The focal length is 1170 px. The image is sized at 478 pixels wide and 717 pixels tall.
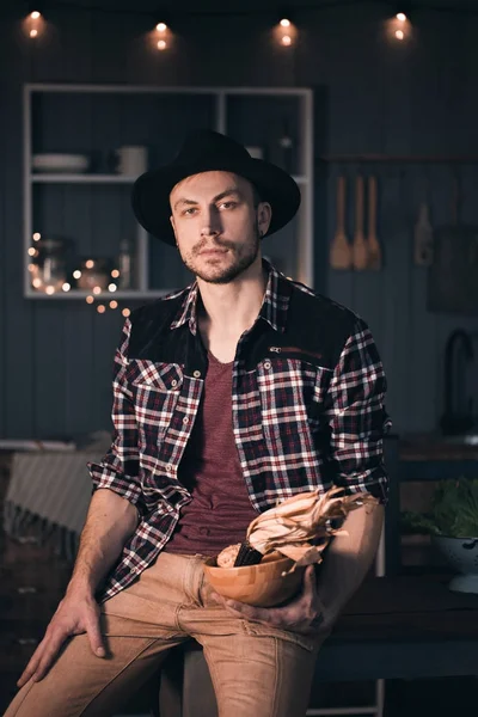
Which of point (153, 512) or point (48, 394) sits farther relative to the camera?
point (48, 394)

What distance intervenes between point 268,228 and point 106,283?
288 cm

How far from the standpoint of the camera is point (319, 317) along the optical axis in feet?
6.97

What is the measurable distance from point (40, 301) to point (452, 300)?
1842 millimetres

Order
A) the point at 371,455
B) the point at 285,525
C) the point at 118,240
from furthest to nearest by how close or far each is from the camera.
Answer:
the point at 118,240 → the point at 371,455 → the point at 285,525

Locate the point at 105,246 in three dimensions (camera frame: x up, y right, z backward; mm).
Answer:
(495, -590, -5168)

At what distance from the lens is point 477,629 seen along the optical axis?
1938 millimetres

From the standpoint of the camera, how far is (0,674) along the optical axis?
12.0ft

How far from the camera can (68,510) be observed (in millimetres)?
4238

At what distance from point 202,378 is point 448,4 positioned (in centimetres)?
364

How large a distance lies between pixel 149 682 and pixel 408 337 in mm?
3353

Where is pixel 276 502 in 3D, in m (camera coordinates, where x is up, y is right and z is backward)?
(-0.25, 0.07, -2.02)

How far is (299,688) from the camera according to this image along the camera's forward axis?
72.0 inches

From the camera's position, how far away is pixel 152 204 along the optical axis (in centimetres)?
232

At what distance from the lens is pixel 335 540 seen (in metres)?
1.99

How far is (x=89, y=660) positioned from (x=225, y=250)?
749 mm

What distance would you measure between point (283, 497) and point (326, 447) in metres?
0.13

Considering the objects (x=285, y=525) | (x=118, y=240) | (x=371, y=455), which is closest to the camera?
(x=285, y=525)

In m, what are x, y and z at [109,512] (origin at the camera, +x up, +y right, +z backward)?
(-0.28, -0.24, -2.13)

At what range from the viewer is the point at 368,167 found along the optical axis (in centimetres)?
526

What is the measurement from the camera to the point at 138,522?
7.15ft
